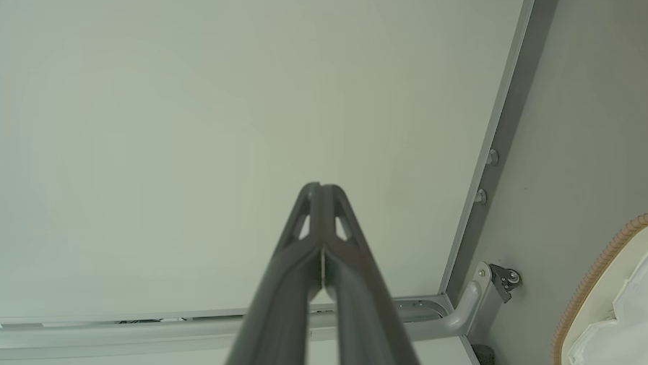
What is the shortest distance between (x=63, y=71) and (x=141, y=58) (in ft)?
0.42

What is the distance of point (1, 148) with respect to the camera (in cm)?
58.7

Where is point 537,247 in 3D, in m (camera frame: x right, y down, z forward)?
(0.414, 0.126, 0.703)

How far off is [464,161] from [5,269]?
100.7 centimetres

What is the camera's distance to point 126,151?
0.63m

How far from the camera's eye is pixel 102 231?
2.332 feet

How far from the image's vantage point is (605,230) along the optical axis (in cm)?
55.2

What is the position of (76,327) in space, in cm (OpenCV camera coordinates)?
(-57.6, 33.7, 80.3)

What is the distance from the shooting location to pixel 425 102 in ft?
2.21

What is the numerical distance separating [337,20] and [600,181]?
0.49m

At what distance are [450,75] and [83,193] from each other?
0.73 m

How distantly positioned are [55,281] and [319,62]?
742 mm

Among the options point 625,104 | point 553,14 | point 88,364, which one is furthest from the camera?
point 88,364

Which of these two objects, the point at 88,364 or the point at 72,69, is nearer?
the point at 72,69

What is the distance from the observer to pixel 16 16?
0.49m

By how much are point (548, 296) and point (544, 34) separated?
1.605ft

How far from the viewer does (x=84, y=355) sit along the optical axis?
74.7 cm

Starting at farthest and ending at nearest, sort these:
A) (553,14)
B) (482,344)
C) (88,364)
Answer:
(482,344), (88,364), (553,14)

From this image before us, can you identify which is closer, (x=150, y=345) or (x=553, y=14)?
(x=553, y=14)

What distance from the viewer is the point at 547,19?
0.63 m

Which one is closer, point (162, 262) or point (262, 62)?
point (262, 62)

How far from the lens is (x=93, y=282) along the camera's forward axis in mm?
779

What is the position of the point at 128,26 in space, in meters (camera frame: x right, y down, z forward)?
(-0.305, -0.244, 0.525)
